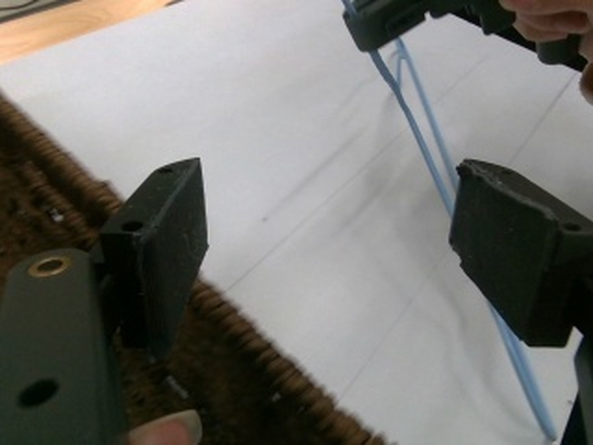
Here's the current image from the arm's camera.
d(point [112, 299], the brown basket at [23, 186]) (centimeters) ... 18
depth to point [112, 299] (centimeters) ... 8
nearer item, point [371, 88] vs the brown basket at [23, 186] ... brown basket at [23, 186]
